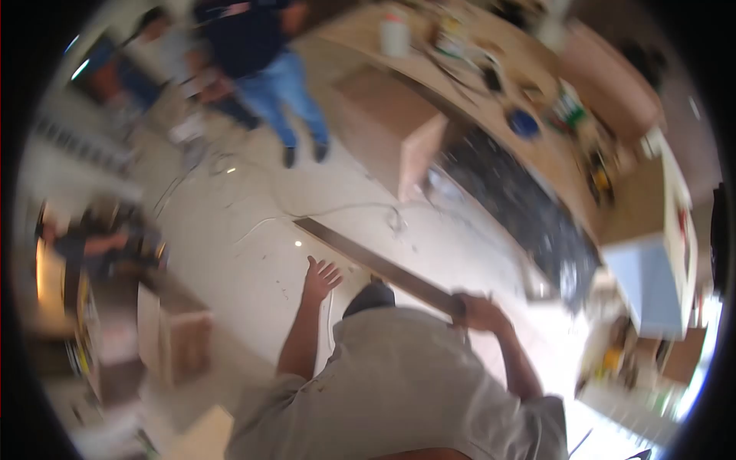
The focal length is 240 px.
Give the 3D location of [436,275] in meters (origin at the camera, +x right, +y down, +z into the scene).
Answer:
(0.418, 0.218, 1.474)

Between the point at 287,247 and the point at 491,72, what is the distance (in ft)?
5.27

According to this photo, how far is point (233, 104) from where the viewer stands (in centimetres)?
130.9

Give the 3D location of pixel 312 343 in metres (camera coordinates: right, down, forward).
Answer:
(-0.137, 0.235, 0.496)

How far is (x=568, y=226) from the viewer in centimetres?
97.2

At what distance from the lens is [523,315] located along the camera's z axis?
1.37 meters

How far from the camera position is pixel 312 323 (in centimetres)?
53.7

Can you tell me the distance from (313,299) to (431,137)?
809 mm

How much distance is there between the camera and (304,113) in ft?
4.48

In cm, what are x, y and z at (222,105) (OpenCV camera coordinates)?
(-117.2, -107.5, 133.0)

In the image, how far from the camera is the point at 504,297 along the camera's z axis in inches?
55.45

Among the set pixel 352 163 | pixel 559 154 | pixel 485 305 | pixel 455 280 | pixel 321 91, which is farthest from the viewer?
pixel 352 163

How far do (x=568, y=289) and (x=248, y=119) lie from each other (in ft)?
8.11

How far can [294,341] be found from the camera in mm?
480

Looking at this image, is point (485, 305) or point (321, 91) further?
point (321, 91)

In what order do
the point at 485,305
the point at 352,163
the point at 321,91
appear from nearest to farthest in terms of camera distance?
the point at 485,305
the point at 321,91
the point at 352,163

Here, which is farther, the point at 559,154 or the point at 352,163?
the point at 352,163

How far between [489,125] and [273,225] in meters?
1.43

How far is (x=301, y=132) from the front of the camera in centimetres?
152.7

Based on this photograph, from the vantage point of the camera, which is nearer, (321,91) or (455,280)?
(321,91)

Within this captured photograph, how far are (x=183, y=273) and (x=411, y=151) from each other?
1.95 m

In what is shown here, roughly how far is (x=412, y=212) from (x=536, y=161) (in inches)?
35.02

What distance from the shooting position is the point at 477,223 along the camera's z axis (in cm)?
142.9
